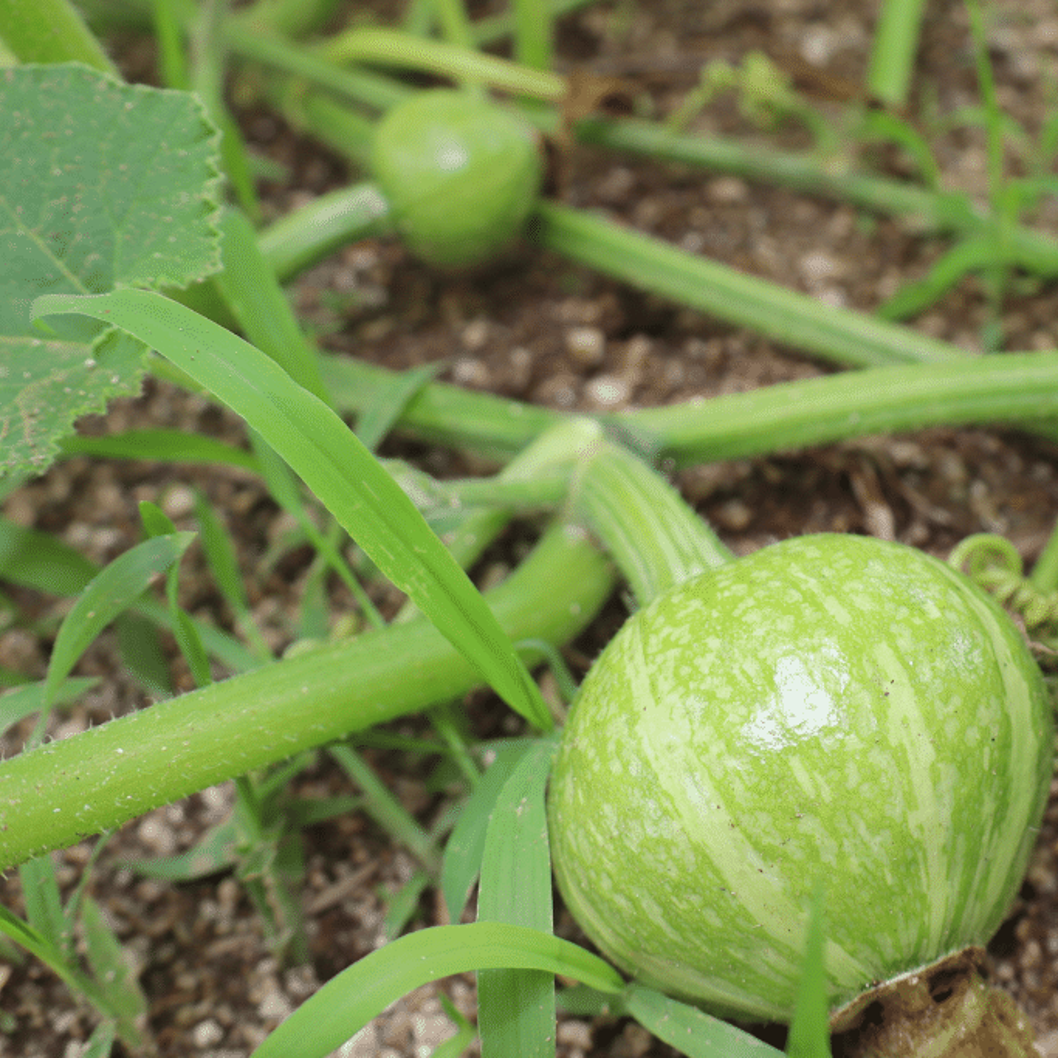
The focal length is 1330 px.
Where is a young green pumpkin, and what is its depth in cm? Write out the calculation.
Position in the image: (801, 773)
Endpoints: (569, 902), (1026, 649)
Apparent size = √((1026 − 569)² + (902 − 649)²) = 522 px
Actual size ≈ 7.9 cm
Distance from the camera = focal length × actual size ÷ apparent size = 1330 × 7.9 ÷ 522 = 20.1 cm
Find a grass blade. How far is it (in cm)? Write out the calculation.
Position in the image: (324, 471)
Endpoints: (120, 290), (547, 710)
Apparent size = √((547 − 120)² + (710 − 290)²) = 599 px
Actual size ≈ 9.2 cm
Distance from the camera = focal length × actual size ÷ apparent size = 1330 × 9.2 ÷ 599 = 20.4 cm
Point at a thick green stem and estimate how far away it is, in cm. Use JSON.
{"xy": [1018, 403], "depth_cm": 27.1}
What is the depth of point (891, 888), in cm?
19.7
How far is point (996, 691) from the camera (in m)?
0.206
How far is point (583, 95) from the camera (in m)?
0.357
